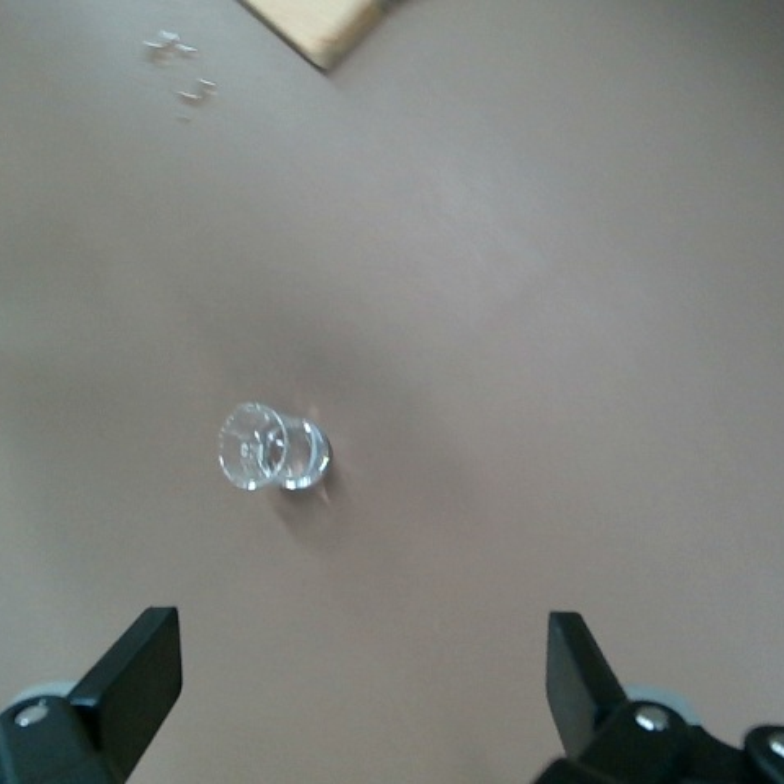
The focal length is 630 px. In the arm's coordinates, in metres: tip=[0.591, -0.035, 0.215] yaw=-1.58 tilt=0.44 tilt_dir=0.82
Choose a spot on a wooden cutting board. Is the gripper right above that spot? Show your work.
Wooden cutting board: pixel (320, 28)
Where the gripper would land: (514, 558)
Error right in the picture ≈ -0.119 m
Error up in the picture ≈ 0.371 m
Picture right, in the arm's axes = (cos(yaw), sin(yaw)) = (cos(-1.58), sin(-1.58)) = (-0.009, -1.000)
Picture up, in the arm's axes = (-sin(yaw), cos(yaw)) = (1.000, -0.009)
Move = error right × picture right + error up × picture up = -0.119 × (-0.009, -1.000) + 0.371 × (1.000, -0.009) = (0.372, 0.116) m
Goal = tip + move = (0.591, -0.035) + (0.372, 0.116) = (0.963, 0.081) m
Length of the move = √(0.372² + 0.116²) = 0.390 m
Lined up (within 0.02 m)? 0.390 ≥ 0.02, so no
